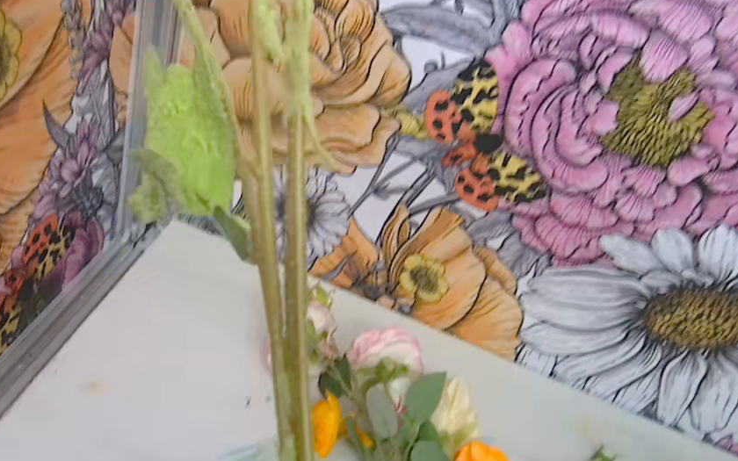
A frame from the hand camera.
| depth of pixel (442, 338) | 71.6 cm |
| distance from camera to pixel (383, 177) | 66.7 cm |
| camera-to-pixel (514, 43) distance | 57.4 cm |
| depth at pixel (242, 416) | 53.9 cm |
| depth at pixel (734, 37) | 54.3 cm |
